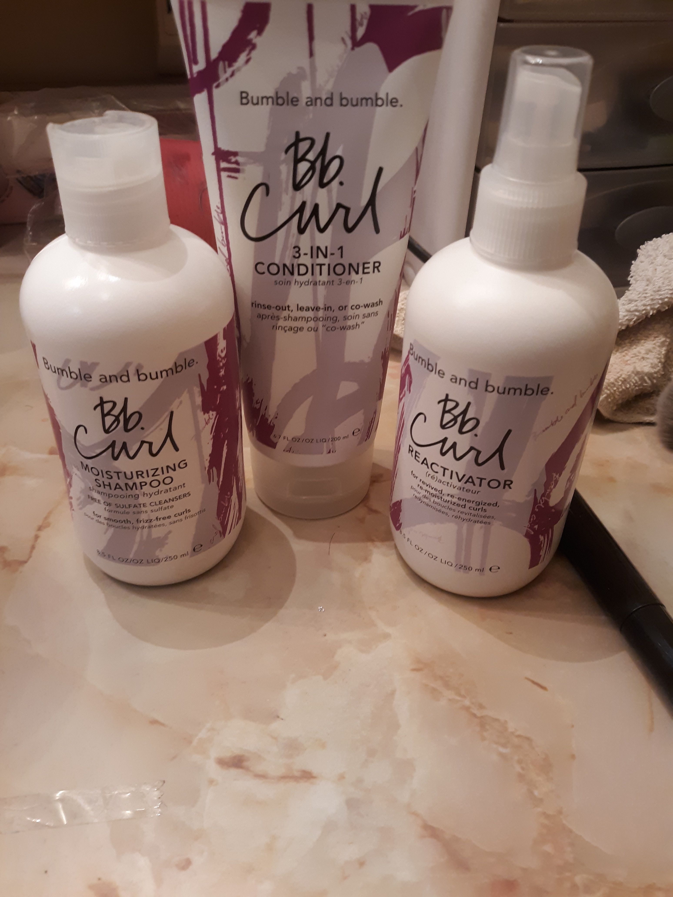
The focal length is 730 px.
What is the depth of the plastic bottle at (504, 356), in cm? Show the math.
Endpoints: (532, 48), (487, 595)
Real size ≈ 17.1 cm
Apparent size = √((532 − 487)² + (595 − 48)²) = 549 px
Depth = focal length × real size ÷ apparent size = 730 × 17.1 ÷ 549 = 22.7 cm
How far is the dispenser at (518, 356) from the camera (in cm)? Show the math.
Endpoints: (539, 48), (483, 595)
Real size ≈ 17.1 cm
Apparent size = √((539 − 483)² + (595 − 48)²) = 550 px
Depth = focal length × real size ÷ apparent size = 730 × 17.1 ÷ 550 = 22.7 cm
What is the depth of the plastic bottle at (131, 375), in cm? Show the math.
Endpoints: (81, 119), (197, 575)
Real size ≈ 15.1 cm
Apparent size = √((197 − 81)² + (575 − 119)²) = 471 px
Depth = focal length × real size ÷ apparent size = 730 × 15.1 ÷ 471 = 23.4 cm
